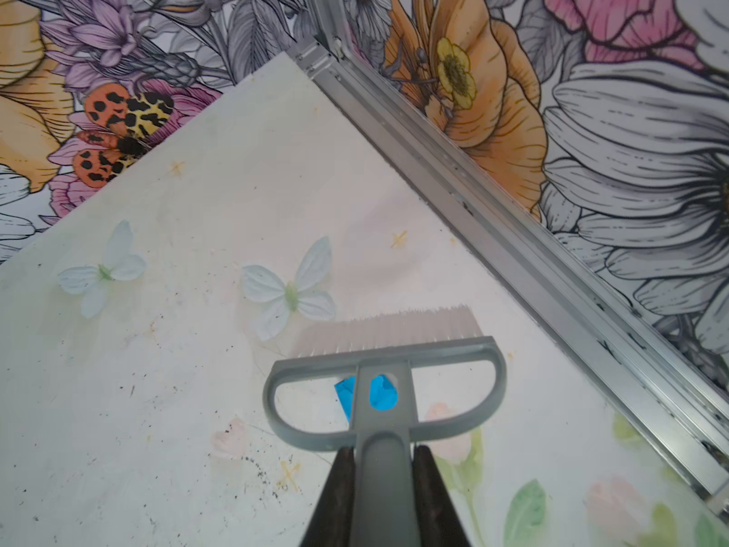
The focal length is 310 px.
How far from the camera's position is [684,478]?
0.211 meters

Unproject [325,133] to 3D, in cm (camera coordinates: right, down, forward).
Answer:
(-4.6, -15.7, 38.2)

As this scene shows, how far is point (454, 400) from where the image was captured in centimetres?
25.8

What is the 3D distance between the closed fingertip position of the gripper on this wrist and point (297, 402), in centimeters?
21.4

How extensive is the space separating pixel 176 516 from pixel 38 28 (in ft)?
1.475

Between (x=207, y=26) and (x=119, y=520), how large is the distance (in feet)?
1.663

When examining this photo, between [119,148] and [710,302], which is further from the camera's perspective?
[119,148]

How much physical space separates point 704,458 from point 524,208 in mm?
255

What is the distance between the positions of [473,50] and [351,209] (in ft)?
0.584

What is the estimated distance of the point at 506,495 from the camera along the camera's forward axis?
22.8cm

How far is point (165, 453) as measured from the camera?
0.298m

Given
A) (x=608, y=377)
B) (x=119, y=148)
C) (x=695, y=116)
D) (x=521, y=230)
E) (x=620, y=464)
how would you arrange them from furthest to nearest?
(x=119, y=148) → (x=521, y=230) → (x=608, y=377) → (x=620, y=464) → (x=695, y=116)

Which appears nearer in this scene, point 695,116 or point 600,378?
point 695,116

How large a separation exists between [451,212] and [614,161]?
0.140 m

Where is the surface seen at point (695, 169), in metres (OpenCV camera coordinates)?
(0.207, -0.061, 0.182)

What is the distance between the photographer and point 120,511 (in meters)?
0.290

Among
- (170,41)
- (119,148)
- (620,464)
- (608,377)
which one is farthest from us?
(119,148)

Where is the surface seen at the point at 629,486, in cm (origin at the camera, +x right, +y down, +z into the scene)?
(20.2, 15.1, 21.2)

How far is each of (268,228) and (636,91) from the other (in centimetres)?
33.1

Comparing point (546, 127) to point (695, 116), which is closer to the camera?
point (695, 116)

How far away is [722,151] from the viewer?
0.166 m

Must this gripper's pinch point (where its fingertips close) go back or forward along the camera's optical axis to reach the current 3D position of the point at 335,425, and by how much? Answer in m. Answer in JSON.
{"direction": "forward", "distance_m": 0.181}

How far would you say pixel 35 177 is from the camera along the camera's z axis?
0.402m

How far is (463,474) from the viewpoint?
0.784ft

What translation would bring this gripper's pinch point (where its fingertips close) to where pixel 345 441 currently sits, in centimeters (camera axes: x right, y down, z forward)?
(-1.1, -0.6, 0.3)

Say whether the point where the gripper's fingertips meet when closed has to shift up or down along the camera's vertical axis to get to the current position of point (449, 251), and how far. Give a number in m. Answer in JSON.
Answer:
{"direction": "up", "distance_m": 0.074}

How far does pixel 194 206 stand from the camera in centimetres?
38.9
